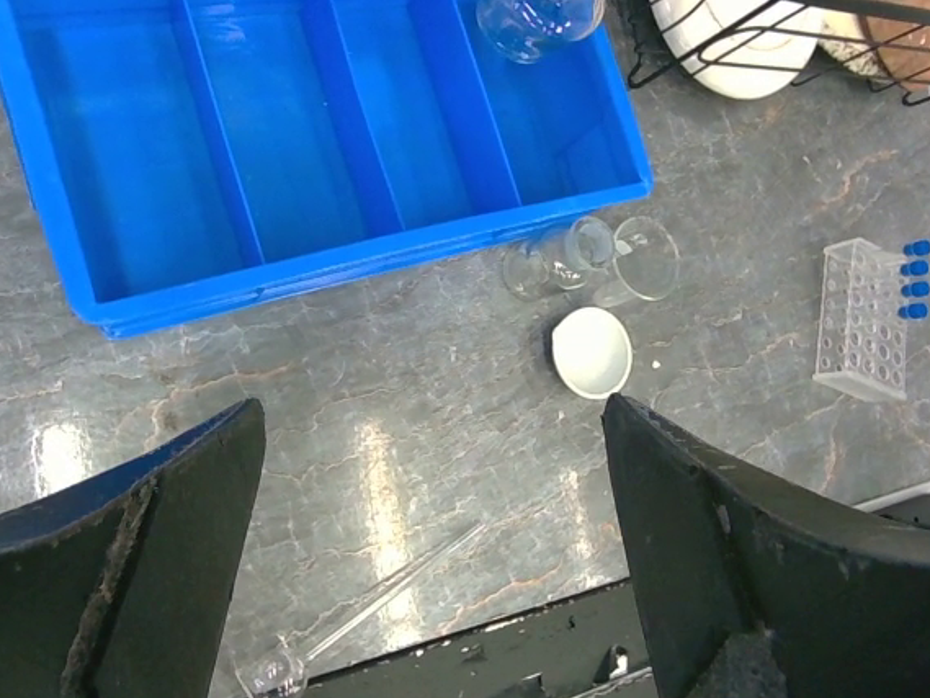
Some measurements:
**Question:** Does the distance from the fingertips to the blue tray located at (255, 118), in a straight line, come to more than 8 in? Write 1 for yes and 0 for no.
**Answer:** 1

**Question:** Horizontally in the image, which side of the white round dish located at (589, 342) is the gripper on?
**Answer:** left

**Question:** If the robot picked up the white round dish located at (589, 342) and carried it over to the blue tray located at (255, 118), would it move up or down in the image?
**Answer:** up

